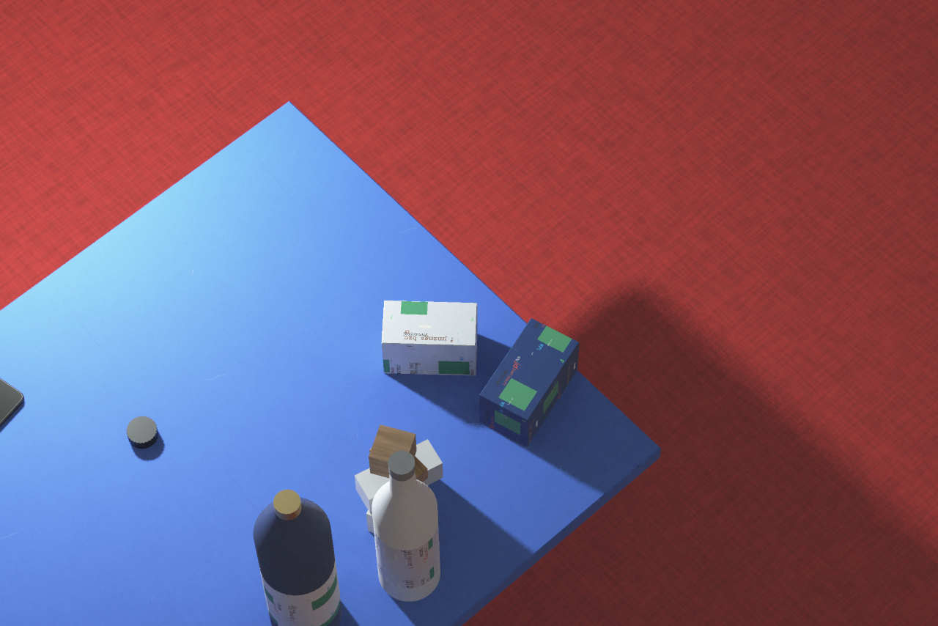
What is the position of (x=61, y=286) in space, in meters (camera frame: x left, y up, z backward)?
(0.536, 0.035, -3.113)

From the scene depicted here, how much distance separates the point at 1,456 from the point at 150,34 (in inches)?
50.45

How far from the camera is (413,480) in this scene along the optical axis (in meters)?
2.666

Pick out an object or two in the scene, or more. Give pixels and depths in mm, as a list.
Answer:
- block [388,446]: 2811 mm
- bottle [297,562]: 2651 mm

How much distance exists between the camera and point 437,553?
2823mm

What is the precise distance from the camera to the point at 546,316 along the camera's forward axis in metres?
3.797

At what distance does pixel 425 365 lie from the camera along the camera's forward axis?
9.911ft

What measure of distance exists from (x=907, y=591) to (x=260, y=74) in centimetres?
139.5

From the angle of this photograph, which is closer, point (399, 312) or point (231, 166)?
point (399, 312)

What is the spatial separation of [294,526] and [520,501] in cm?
41.5

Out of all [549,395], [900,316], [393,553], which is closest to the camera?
[393,553]

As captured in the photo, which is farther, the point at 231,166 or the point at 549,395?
the point at 231,166

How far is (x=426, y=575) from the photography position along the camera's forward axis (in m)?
2.834

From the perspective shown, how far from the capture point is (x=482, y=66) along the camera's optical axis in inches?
159.30

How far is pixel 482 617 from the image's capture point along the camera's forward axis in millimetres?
3535

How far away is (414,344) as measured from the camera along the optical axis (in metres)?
2.976

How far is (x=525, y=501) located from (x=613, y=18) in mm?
1377

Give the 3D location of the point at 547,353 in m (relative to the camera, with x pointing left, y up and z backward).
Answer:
(-0.098, -0.051, -2.972)
